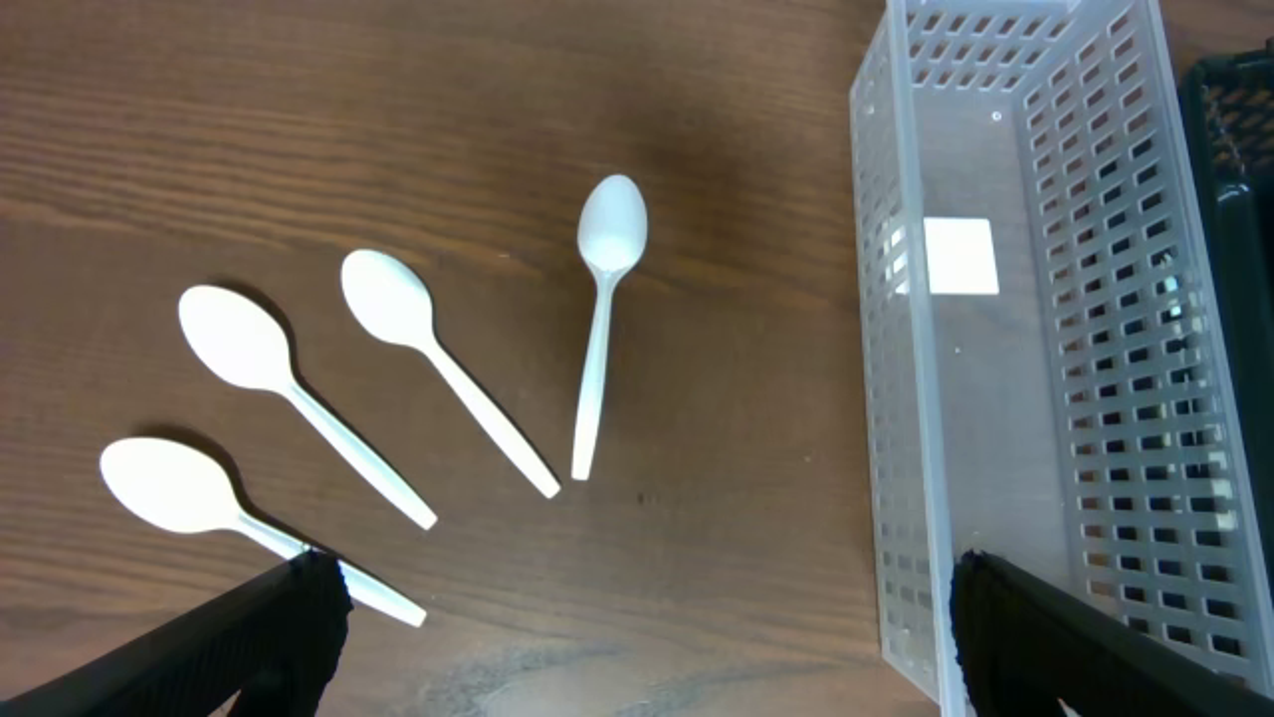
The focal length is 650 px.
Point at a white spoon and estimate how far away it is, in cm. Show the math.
Position in the image: (231, 331)
Endpoints: (188, 289), (427, 529)
Size in the image = sqrt((427 - 188)^2 + (529 - 289)^2) = 339 px
True size: about 17.4 cm
Depth = focal length * true size / size in the image = 650 * 17.4 / 339 = 33.4 cm
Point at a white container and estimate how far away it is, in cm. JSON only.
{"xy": [1056, 427], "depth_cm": 34.5}
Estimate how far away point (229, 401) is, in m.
0.325
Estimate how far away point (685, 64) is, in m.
0.382
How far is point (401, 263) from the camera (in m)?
0.344
